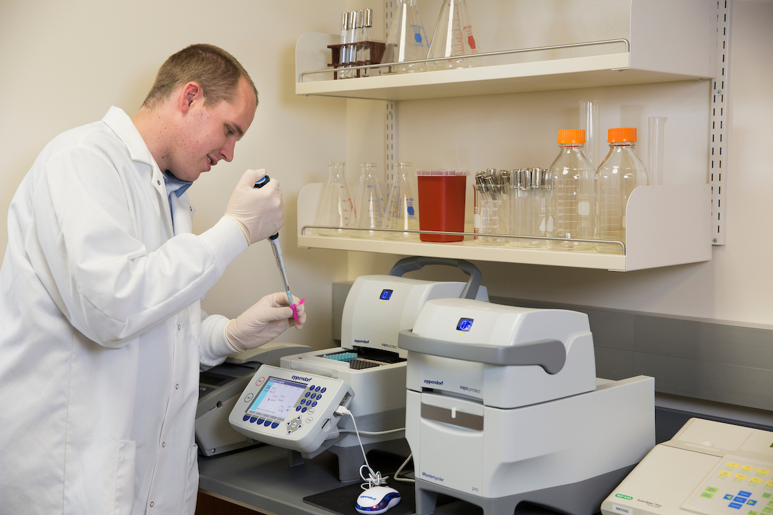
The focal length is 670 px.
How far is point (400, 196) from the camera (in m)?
1.978
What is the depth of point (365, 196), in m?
2.039
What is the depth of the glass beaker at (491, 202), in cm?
166.0
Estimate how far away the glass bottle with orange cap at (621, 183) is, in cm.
150.9
